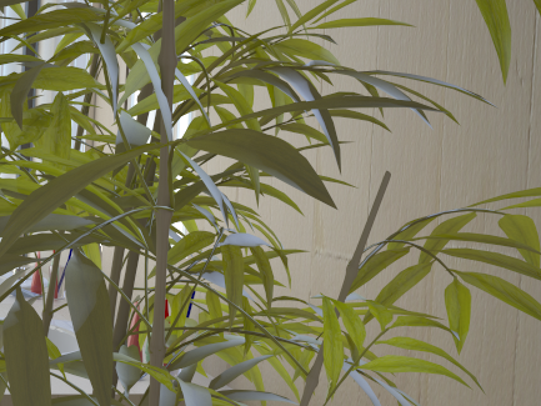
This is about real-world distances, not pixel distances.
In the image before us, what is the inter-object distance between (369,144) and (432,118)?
0.17 m

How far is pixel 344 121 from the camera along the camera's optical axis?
161 centimetres

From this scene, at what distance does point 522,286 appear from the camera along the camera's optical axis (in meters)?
1.18

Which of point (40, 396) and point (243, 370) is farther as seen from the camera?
point (243, 370)

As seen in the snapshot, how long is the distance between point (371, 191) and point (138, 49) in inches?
37.4

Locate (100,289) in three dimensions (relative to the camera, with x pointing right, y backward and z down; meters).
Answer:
(-0.07, -0.48, 0.04)

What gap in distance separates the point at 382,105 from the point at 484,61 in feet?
2.83

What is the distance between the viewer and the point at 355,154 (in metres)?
1.57

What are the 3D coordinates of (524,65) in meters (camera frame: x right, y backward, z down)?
(0.27, -1.19, -0.15)

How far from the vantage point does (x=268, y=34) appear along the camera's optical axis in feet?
6.28

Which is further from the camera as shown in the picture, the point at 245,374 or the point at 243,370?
the point at 245,374

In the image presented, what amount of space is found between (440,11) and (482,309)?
37cm

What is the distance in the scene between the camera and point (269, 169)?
0.38 meters

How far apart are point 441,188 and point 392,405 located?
29 centimetres

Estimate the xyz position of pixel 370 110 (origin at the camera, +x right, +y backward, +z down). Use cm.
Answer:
(14, -153, -13)

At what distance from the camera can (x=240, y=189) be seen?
2.01 metres

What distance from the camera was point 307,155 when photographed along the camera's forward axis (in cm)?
173

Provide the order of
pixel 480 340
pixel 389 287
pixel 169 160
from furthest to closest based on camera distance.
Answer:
pixel 480 340 → pixel 389 287 → pixel 169 160

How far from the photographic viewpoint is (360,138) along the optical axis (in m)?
1.55

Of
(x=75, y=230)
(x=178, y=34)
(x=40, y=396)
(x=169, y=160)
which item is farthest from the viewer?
(x=75, y=230)

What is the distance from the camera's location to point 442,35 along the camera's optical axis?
135 centimetres

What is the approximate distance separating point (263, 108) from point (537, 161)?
82 centimetres

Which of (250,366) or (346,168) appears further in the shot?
(346,168)
